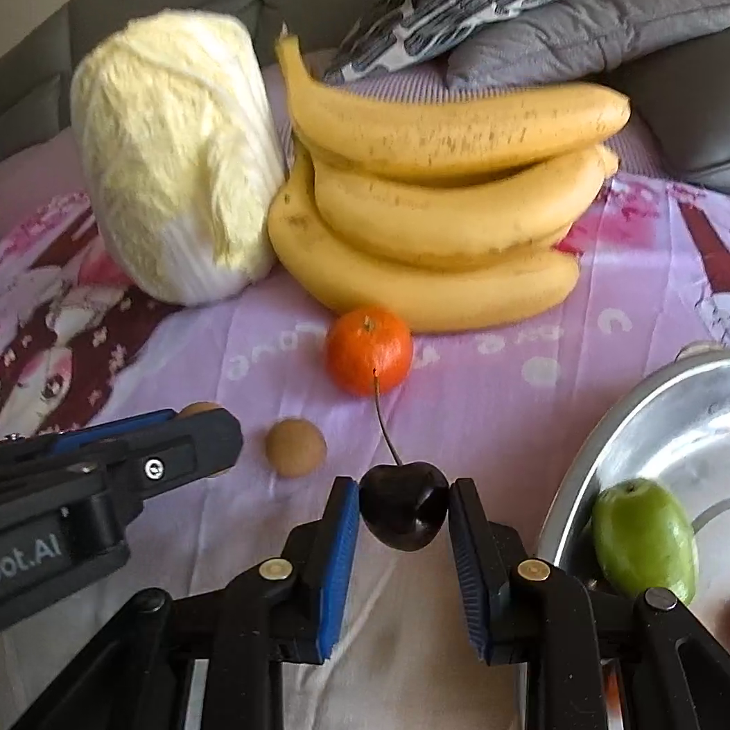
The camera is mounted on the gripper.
the mandarin est. width - 3.8 centimeters.
measured distance the mandarin at pixel (368, 348) to the napa cabbage at pixel (176, 159) - 11.8 centimeters.
